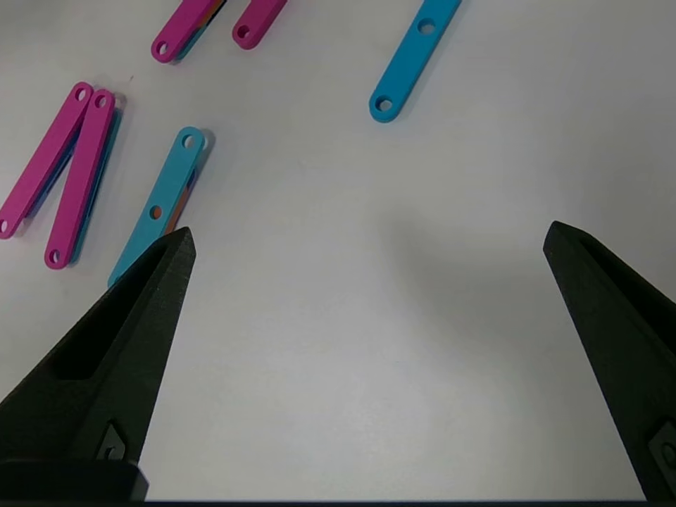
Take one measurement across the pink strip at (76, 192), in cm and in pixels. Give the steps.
Real size ≈ 12.8 cm
Edge pixels: (55, 268), (105, 90)
Size in pixels = √((105 - 55)² + (268 - 90)²) = 185 px
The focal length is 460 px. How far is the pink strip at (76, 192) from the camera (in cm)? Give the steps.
Distance = focal length · real size / size in pixels = 460 · 12.8 / 185 = 31.8 cm
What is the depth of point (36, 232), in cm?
33.6
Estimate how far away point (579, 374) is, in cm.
22.2
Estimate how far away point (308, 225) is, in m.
0.27
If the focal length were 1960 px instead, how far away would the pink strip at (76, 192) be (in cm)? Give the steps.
Distance = focal length · real size / size in pixels = 1960 · 12.8 / 185 = 135.6 cm
